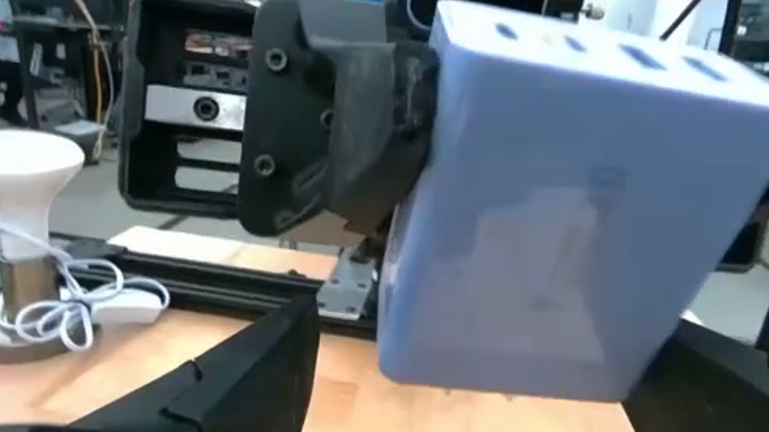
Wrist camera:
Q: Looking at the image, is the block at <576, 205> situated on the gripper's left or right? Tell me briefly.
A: Should be right.
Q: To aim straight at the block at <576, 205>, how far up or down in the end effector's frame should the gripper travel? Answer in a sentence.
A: I'd say 3.4cm up.
